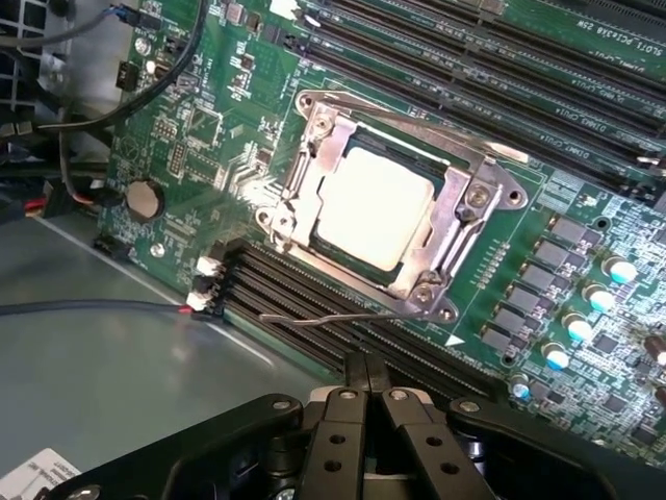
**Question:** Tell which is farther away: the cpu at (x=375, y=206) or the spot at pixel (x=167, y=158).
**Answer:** spot at pixel (x=167, y=158)

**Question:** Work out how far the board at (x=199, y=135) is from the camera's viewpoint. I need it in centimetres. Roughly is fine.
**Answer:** 20

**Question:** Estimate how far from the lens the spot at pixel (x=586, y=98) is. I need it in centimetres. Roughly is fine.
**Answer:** 14

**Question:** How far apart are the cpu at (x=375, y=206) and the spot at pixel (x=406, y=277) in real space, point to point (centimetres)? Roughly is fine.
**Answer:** 3

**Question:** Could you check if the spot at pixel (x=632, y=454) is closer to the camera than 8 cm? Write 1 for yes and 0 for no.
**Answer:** 0

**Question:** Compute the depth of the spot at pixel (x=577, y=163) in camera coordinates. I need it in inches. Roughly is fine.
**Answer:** 6

